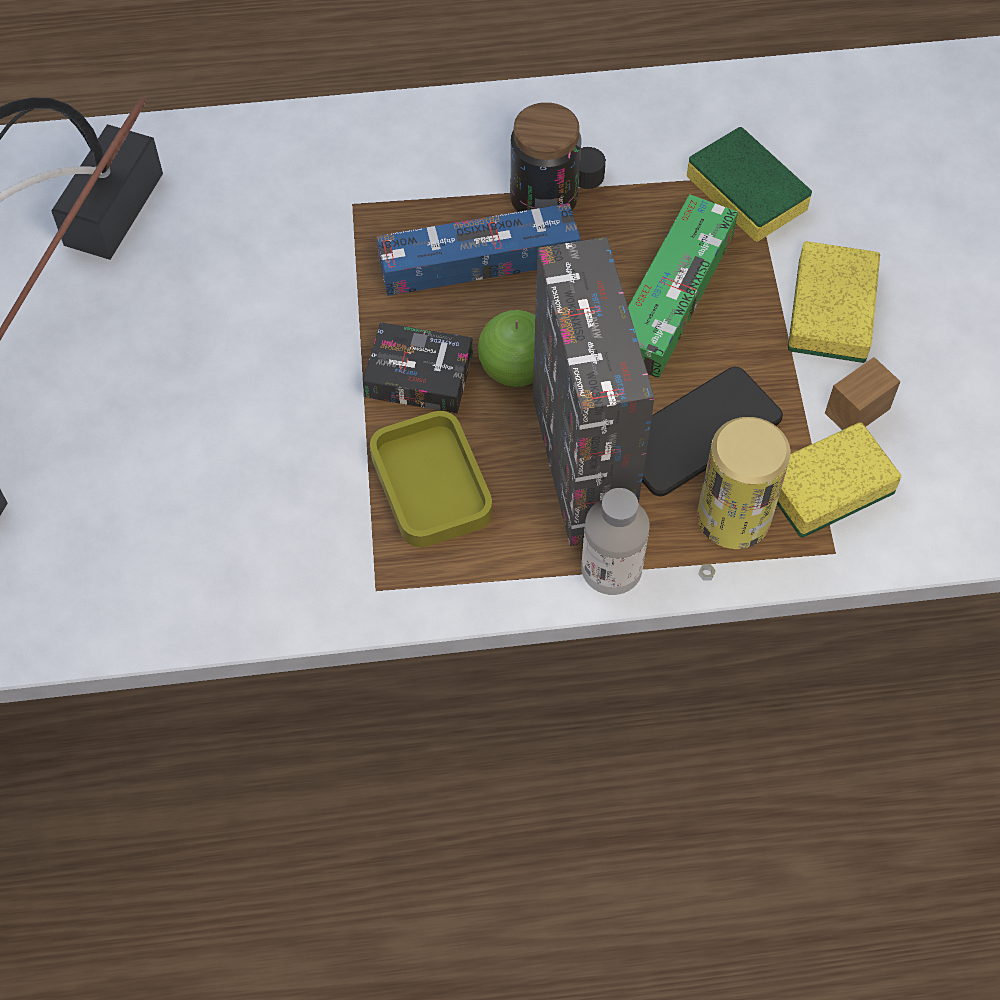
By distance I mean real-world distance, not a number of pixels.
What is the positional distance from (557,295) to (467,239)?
0.29 metres

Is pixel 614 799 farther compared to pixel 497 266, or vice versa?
pixel 614 799

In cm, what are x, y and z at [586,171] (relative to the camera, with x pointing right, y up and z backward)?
(8.7, 32.9, -164.6)

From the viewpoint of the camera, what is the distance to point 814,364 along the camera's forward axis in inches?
61.40

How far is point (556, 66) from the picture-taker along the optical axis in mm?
2819

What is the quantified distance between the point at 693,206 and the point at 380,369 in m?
0.35

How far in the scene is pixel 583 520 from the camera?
1423 millimetres

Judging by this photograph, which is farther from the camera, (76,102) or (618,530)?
(76,102)

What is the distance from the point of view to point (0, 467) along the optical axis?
59.11 inches

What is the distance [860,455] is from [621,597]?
253 millimetres

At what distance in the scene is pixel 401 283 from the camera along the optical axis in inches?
62.43

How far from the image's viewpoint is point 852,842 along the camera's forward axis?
84.00 inches

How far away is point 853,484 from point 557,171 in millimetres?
414

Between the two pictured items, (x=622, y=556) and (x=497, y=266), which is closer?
(x=622, y=556)

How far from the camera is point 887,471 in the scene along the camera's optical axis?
57.63 inches

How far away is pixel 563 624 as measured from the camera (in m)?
1.42

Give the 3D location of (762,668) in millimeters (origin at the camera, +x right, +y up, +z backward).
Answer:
(361, -231, -2257)
